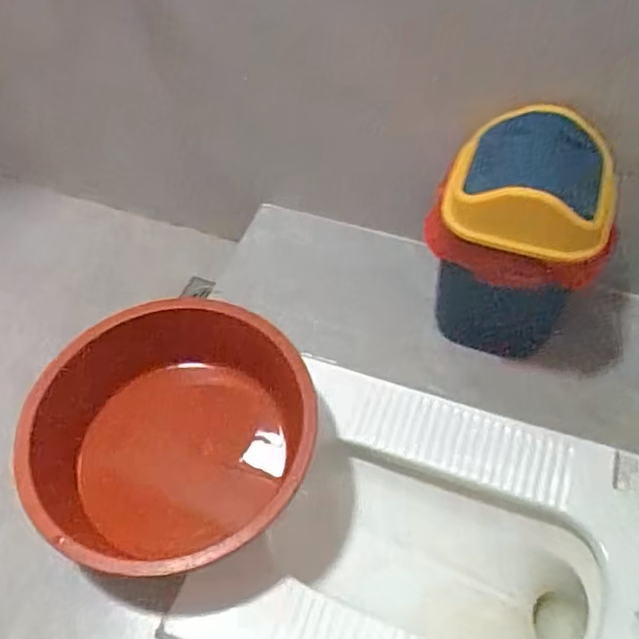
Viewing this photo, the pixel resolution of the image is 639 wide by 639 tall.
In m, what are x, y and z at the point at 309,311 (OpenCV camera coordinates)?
(-0.017, -0.014, 1.117)

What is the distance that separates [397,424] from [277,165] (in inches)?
22.43

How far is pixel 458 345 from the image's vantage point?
1.059 m

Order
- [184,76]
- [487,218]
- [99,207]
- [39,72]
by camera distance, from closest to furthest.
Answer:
1. [487,218]
2. [184,76]
3. [39,72]
4. [99,207]

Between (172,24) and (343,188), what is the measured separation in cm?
42.3

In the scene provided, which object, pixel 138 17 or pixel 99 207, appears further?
pixel 99 207

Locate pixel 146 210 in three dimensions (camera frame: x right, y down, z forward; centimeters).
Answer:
(-39.0, -24.5, 142.0)

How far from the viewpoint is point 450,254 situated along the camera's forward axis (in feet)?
2.951

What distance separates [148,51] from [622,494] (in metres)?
1.007

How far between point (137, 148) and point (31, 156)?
1.002ft

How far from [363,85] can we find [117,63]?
1.500 ft

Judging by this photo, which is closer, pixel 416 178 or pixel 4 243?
pixel 416 178

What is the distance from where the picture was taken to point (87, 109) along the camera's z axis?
4.169 feet

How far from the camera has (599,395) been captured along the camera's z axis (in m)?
1.014

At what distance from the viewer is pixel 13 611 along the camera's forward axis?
92.6 centimetres

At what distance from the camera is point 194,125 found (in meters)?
1.205

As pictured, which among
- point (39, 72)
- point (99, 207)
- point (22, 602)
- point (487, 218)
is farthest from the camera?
point (99, 207)

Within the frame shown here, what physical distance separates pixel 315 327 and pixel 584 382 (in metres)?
0.448

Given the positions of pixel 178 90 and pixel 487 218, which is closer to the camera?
pixel 487 218

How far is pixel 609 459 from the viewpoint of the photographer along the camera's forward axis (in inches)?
35.77

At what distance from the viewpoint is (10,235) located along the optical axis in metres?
1.480

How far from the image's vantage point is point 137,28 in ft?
3.368

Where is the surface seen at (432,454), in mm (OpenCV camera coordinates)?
(166, 198, 935)
